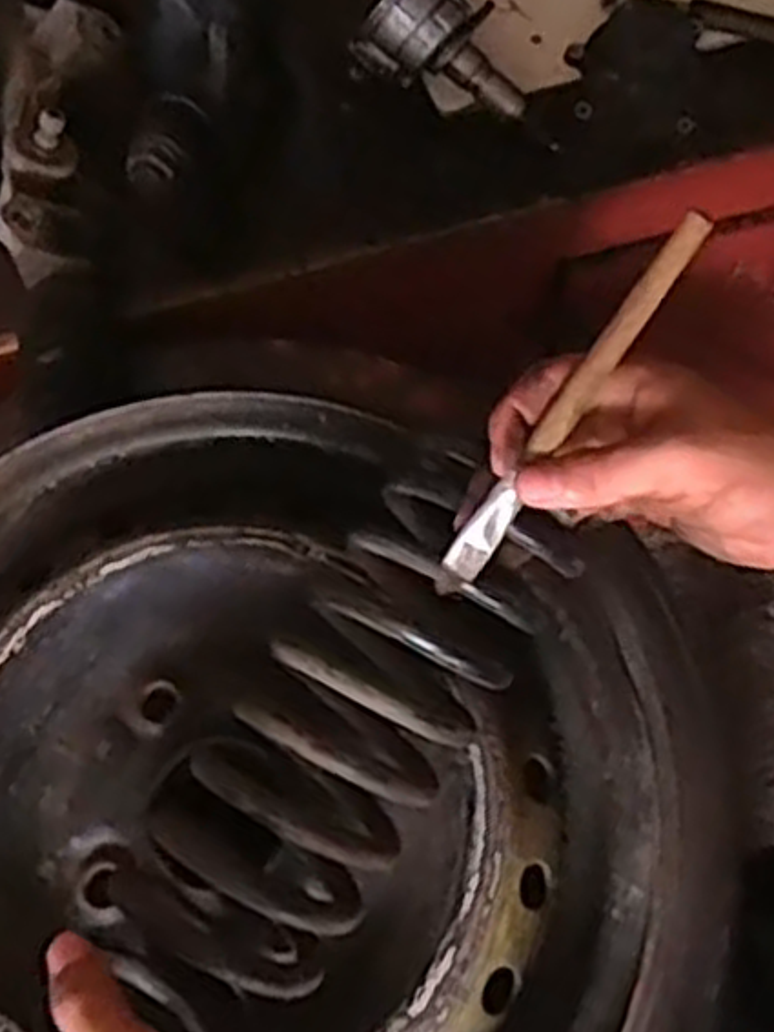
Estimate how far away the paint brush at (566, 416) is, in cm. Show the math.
Edge pixels: (706, 216), (440, 590)
Real span across the view ≈ 17.0 cm
Span in pixels = sqrt((706 - 440)^2 + (590 - 216)^2) = 459 px
Focal length ≈ 1210 px
Depth = focal length * real span / span in pixels = 1210 * 17.0 / 459 = 44.8 cm
